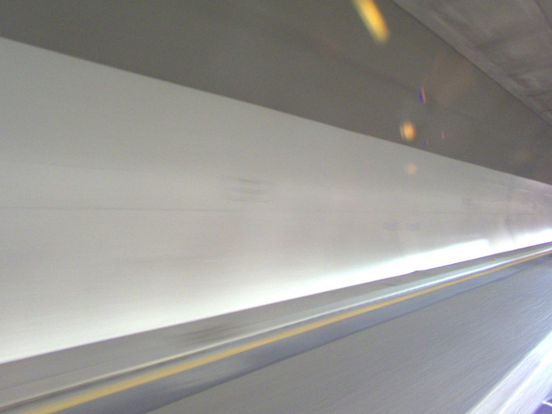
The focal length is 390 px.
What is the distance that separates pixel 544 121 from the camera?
51.0 ft

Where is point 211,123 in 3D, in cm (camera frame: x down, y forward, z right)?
(-114, 543, -92)

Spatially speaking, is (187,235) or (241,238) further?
(241,238)

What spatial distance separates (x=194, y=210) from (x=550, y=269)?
10356 millimetres

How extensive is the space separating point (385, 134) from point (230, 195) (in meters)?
4.52

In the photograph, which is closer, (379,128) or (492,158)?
(379,128)

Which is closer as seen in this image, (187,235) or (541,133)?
(187,235)

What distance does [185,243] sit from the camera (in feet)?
16.7

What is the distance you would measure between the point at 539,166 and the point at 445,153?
34.8 feet

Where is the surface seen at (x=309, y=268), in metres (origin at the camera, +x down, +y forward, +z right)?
(1.02, 6.81, 0.56)

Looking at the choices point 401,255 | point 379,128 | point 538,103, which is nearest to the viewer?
point 379,128

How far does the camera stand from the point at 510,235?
16.1m

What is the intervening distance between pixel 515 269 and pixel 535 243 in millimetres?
9286

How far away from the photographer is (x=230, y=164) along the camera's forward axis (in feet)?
18.9

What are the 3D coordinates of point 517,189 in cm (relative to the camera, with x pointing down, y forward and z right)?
(-68, 1733, 1010)

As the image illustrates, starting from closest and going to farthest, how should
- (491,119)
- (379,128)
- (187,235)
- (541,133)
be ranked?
(187,235) < (379,128) < (491,119) < (541,133)

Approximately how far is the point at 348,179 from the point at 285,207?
200 cm

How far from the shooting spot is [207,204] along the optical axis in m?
5.48

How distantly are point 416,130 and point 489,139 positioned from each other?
4.86 metres

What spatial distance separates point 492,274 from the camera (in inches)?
390

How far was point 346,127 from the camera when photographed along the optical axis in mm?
7738

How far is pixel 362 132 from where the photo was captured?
8.15 metres

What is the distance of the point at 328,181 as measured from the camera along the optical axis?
24.9ft
